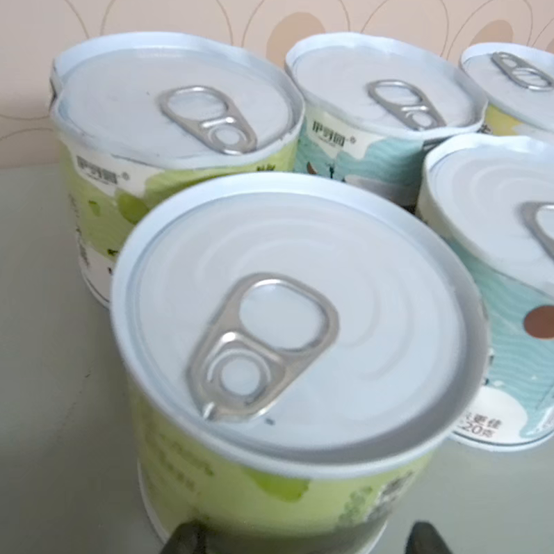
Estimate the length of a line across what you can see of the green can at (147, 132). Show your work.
True span ≈ 7.5 cm
Edges: (68, 191), (252, 55)
Span in the image = √((252 − 68)² + (191 − 55)²) = 229 px
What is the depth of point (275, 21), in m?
0.395
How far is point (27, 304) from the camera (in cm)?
15.4
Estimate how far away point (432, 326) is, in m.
0.089
